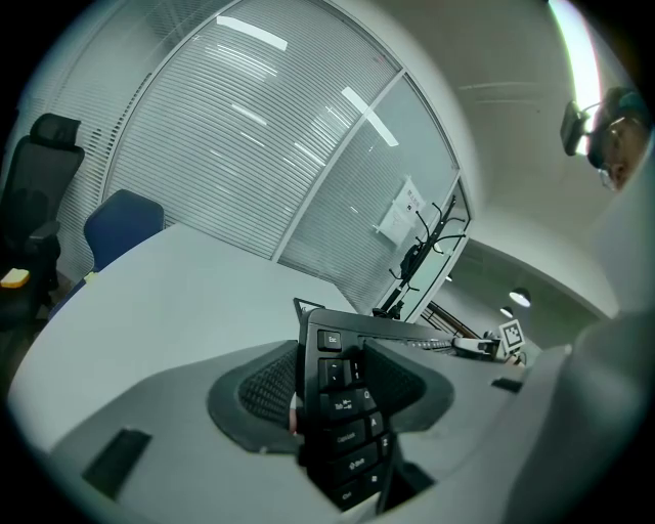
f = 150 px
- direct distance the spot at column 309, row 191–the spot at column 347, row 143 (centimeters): 35.0
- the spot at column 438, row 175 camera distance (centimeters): 109.7
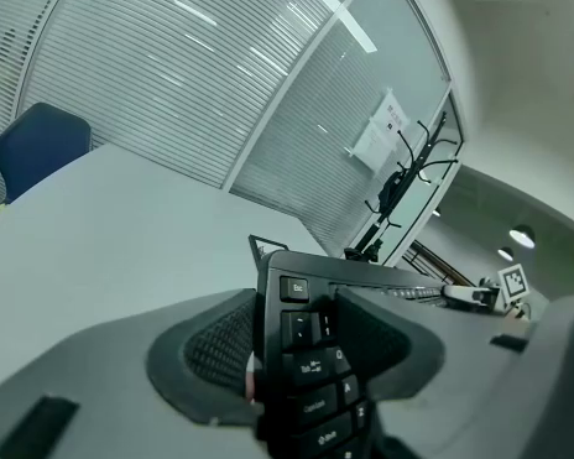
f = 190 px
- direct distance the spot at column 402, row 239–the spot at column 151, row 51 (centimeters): 251.5
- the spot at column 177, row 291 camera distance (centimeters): 31.7
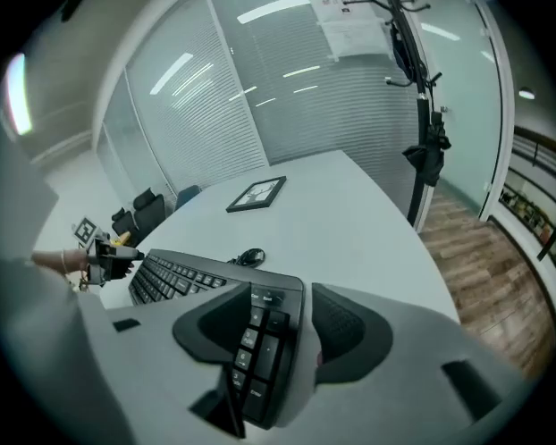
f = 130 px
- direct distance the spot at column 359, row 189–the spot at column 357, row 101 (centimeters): 62.1
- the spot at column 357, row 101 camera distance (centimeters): 47.3
